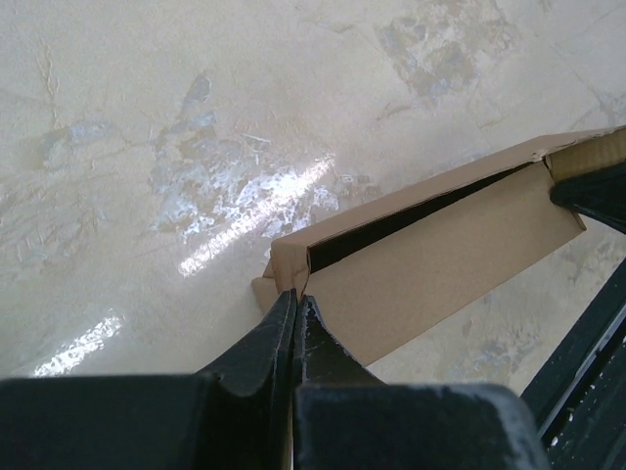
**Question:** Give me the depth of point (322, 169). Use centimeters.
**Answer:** 28.1 cm

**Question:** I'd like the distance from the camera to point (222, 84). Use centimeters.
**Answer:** 27.3 cm

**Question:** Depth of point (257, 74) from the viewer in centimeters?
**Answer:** 28.1 cm

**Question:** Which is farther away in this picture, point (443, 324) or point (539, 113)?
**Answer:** Point (539, 113)

